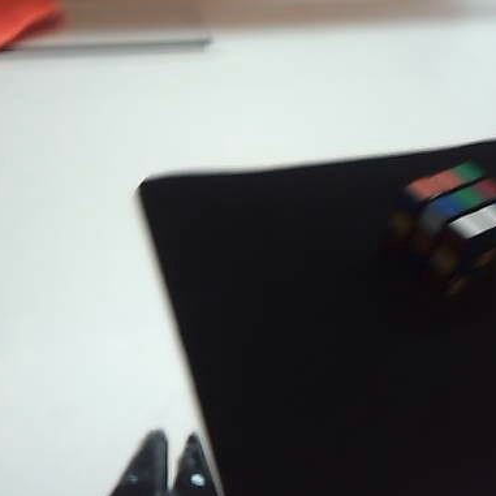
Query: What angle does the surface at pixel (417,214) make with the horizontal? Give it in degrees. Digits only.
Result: 90
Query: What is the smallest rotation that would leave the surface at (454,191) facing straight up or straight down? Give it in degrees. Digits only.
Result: 1
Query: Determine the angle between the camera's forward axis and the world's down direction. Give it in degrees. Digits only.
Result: 45
